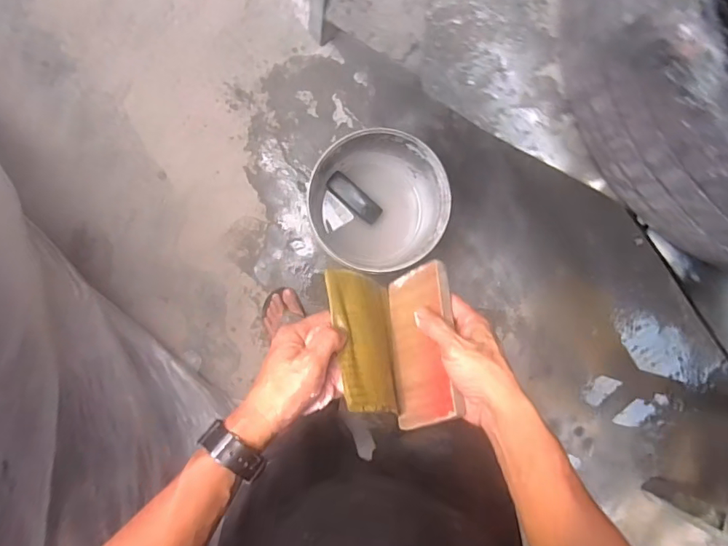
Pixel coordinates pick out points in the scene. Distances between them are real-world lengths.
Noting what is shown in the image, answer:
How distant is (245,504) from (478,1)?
632mm

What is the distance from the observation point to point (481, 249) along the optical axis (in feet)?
4.362

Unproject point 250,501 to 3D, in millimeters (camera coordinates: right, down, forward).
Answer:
(-128, 259, 572)

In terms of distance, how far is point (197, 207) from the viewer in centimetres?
128.2

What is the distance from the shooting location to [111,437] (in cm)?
92.4

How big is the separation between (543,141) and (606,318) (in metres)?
0.985

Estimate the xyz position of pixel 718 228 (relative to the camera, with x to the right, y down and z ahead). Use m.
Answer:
(0.327, -0.042, 0.438)

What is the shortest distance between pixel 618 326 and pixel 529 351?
286 mm

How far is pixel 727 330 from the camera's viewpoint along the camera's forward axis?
0.570m

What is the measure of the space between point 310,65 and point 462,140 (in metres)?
0.449

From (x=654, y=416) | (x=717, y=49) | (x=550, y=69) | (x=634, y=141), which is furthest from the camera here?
(x=654, y=416)

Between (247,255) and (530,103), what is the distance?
35.19 inches

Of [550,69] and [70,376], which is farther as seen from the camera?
[70,376]

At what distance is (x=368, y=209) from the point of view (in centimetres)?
119.6

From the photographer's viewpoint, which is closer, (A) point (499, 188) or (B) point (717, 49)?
(B) point (717, 49)

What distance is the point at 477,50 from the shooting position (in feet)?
1.818

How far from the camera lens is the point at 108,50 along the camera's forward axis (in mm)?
1221

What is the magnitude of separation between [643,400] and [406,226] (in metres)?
0.865

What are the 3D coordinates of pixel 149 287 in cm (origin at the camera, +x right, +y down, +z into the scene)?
(-54.8, 3.5, 127.5)

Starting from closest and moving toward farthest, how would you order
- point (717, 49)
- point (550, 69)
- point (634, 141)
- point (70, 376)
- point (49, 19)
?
point (717, 49), point (634, 141), point (550, 69), point (70, 376), point (49, 19)

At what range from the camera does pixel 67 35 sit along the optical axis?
1.211 m

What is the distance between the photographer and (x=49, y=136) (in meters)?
1.217

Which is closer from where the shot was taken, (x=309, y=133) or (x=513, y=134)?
(x=513, y=134)
